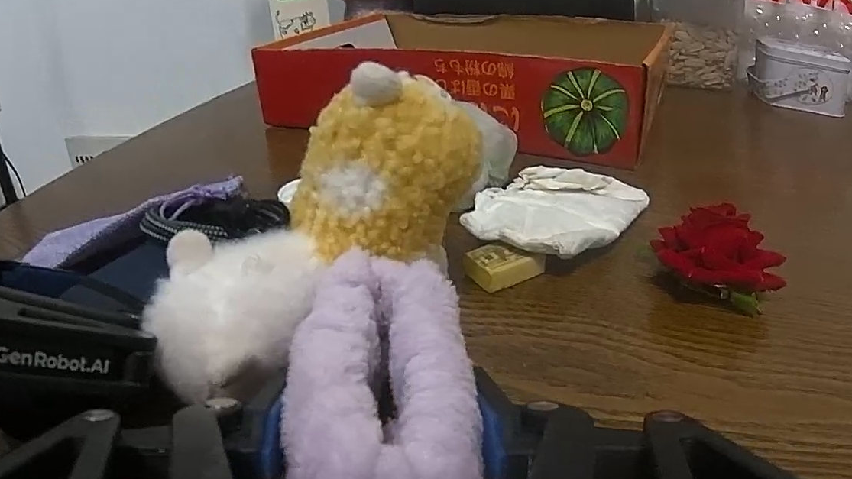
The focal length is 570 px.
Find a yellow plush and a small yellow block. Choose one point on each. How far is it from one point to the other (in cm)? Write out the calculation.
Yellow plush: at (395, 152), depth ≈ 16.6 cm
Small yellow block: at (493, 266), depth ≈ 24.0 cm
Difference across the image ≈ 5.6 cm
Depth difference = 24.0 − 16.6 = 7.4 cm
Total distance = √(difference across the image² + depth difference²) = √(5.6² + 7.4²) = 9.3 cm
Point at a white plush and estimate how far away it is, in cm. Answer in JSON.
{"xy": [225, 314], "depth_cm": 15.6}
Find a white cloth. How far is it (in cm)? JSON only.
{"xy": [556, 210], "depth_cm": 26.4}
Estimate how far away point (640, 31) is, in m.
0.48
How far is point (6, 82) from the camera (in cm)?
123.6
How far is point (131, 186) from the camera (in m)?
0.41
